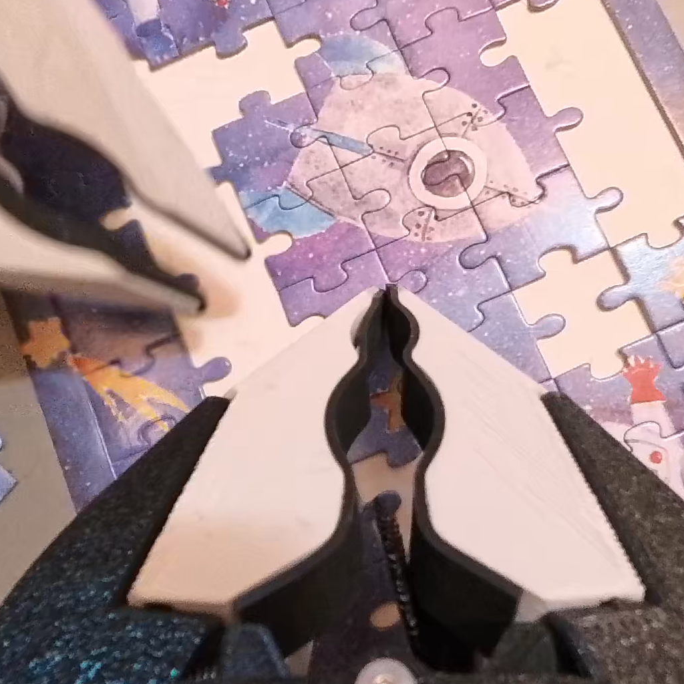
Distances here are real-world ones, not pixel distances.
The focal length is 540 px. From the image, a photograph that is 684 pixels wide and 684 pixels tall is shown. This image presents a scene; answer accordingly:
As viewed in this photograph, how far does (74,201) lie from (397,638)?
15.9cm

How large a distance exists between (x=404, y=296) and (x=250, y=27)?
0.109 metres

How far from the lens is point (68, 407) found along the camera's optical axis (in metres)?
0.166

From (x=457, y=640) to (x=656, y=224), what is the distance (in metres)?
0.129

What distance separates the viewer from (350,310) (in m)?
0.121

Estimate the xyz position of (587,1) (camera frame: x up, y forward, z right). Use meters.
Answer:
(0.104, 0.159, 0.076)

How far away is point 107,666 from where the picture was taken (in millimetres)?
60

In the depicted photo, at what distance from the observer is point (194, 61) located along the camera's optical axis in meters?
0.175

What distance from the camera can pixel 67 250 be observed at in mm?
118

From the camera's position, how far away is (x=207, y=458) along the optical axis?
8.5 cm

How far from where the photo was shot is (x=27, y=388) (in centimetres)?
16.9

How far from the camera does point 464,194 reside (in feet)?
0.515

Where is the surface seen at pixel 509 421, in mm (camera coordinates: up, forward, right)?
(-13, 87, 28)

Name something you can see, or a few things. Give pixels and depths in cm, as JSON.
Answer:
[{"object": "space-themed jigsaw puzzle", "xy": [445, 151], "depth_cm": 15.9}]
